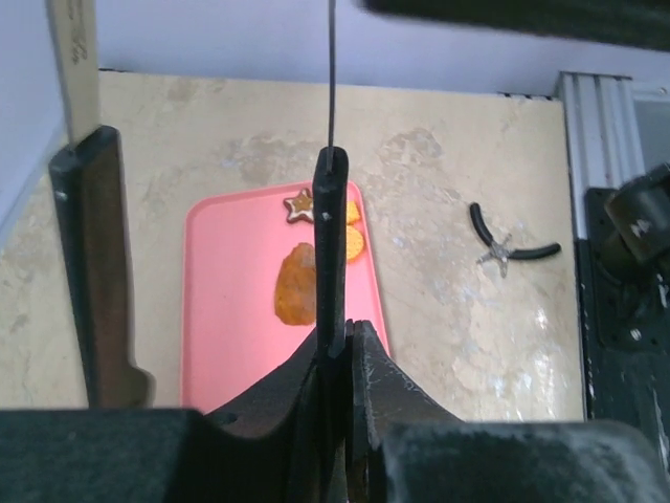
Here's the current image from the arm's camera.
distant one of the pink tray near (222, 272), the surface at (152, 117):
The surface at (152, 117)
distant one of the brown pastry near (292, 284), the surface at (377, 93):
The surface at (377, 93)
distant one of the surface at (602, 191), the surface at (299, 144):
The surface at (299, 144)
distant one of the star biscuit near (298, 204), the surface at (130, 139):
The surface at (130, 139)
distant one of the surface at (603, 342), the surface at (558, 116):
The surface at (558, 116)
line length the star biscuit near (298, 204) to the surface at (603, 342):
37 centimeters
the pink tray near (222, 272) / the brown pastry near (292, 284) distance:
10 centimeters
